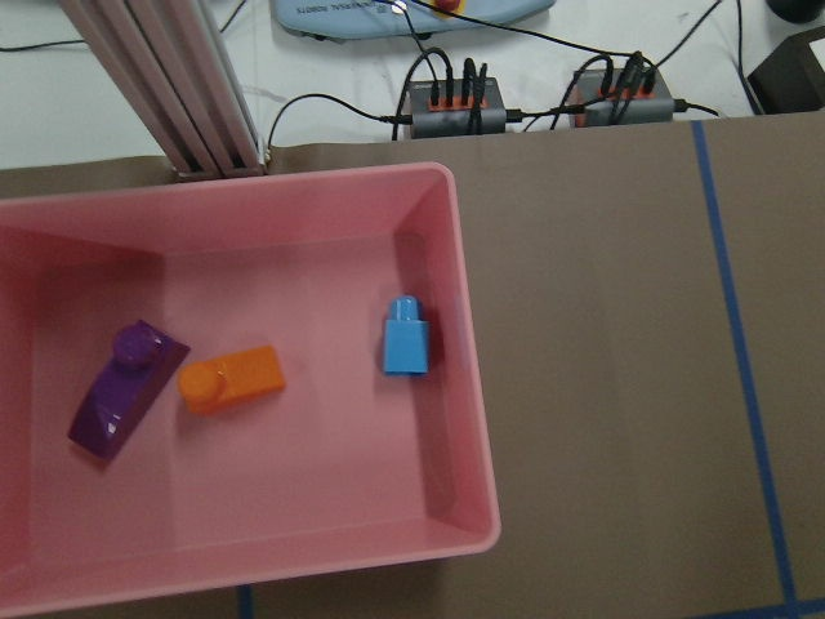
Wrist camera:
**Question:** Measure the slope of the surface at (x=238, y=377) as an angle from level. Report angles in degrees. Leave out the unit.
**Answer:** 37

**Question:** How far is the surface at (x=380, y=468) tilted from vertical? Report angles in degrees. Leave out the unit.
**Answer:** 89

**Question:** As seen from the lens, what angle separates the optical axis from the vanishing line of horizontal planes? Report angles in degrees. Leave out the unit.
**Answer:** 77

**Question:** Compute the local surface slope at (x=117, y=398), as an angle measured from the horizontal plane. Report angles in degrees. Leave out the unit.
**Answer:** 10

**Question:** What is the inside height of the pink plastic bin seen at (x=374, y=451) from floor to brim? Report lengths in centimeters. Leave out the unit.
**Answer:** 9.7

